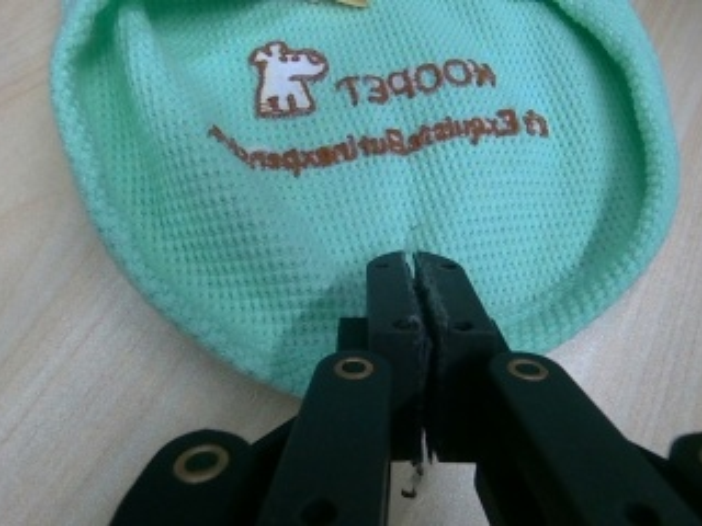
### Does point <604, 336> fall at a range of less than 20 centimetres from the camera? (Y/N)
Y

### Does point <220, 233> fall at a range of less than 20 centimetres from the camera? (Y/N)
Y

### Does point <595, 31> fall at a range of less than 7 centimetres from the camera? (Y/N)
N

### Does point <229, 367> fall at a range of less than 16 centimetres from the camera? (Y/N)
Y

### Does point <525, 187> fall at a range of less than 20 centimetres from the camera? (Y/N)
Y

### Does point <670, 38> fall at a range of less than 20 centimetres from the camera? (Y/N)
Y

